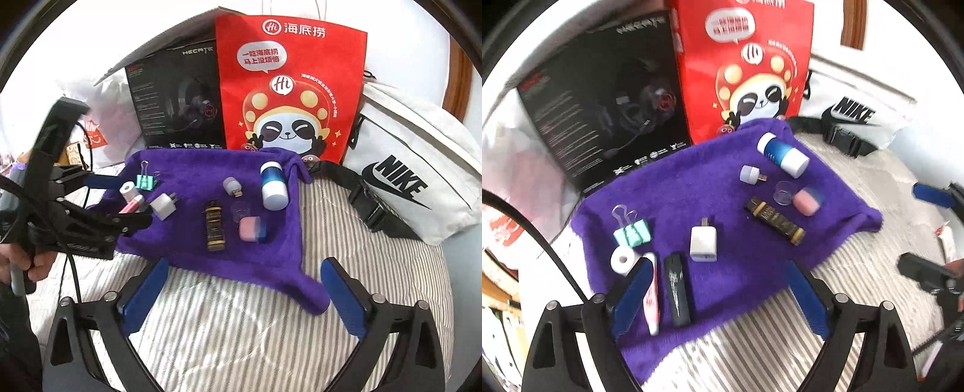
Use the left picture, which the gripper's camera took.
Question: Any idea how wide the blue-white bottle located at (x=272, y=186) is? I need it in millimeters. No need to be exact.
Answer: 36 mm

Question: If you measured straight from the black-gold lighter located at (x=214, y=224) to the black headset box located at (x=178, y=100) with a ruler, what would you get? I need it in millimeters. No need to be exact.
Answer: 250 mm

